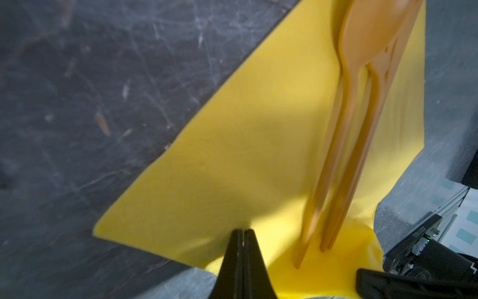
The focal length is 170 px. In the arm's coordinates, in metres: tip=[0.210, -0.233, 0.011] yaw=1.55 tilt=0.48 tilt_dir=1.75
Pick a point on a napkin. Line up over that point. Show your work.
Napkin: pixel (245, 145)
Spot straight below the gripper: (238, 237)
Offset right in the image ≈ 0.004 m
Offset up in the image ≈ 0.053 m
Image right, in the arm's axes = (cos(yaw), sin(yaw)) = (cos(1.55), sin(1.55)) = (0.021, 1.000)
Image up, in the arm's axes = (-sin(yaw), cos(yaw)) = (-1.000, 0.021)
Move = offset right × image right + offset up × image up = 0.004 × (0.021, 1.000) + 0.053 × (-1.000, 0.021) = (-0.053, 0.005) m
Goal = tip + move = (0.210, -0.233) + (-0.053, 0.005) = (0.157, -0.228) m
Distance to move = √((-0.053)² + 0.005²) = 0.053 m
Lined up before the move (within 0.02 m)? 0.053 ≥ 0.02, so no
